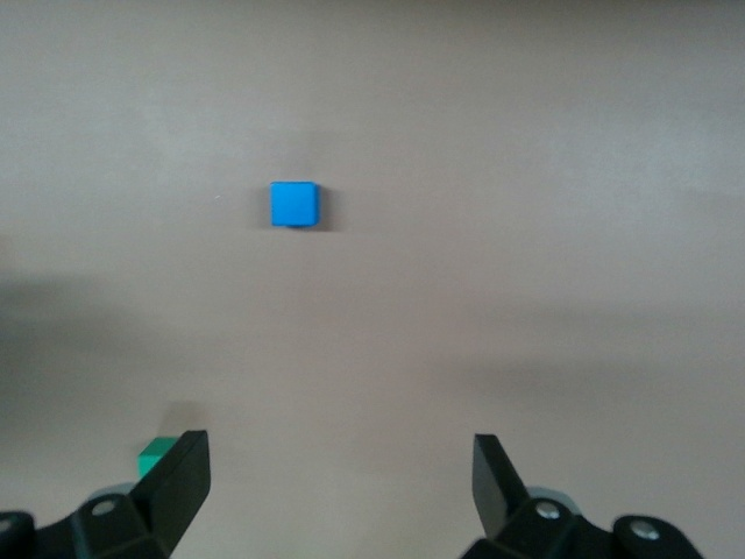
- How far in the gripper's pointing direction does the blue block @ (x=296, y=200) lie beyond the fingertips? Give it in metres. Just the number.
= 0.358
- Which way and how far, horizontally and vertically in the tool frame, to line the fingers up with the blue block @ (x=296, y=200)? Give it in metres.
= 0.075 to the left, 0.109 up
